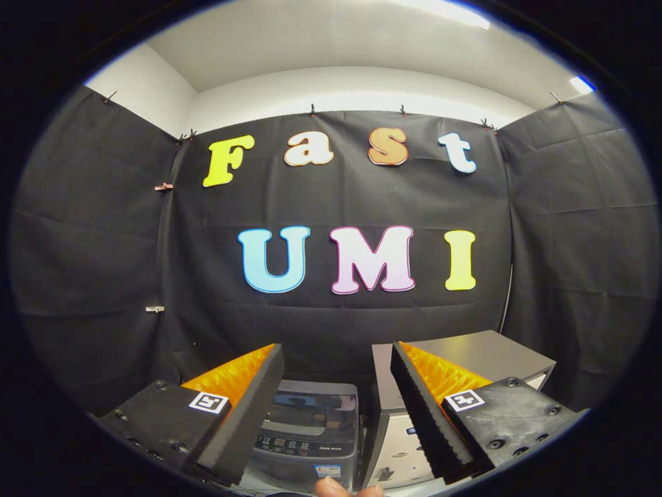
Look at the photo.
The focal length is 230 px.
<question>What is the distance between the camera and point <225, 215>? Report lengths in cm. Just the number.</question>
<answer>40</answer>
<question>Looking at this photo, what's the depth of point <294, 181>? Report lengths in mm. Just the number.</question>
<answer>405</answer>
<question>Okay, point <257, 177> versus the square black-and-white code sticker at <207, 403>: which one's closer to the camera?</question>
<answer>square black-and-white code sticker at <207, 403></answer>
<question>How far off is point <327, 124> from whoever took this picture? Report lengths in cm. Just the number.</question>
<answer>43</answer>
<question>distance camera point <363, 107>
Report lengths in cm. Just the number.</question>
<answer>43</answer>
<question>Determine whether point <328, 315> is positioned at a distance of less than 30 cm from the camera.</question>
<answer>no</answer>
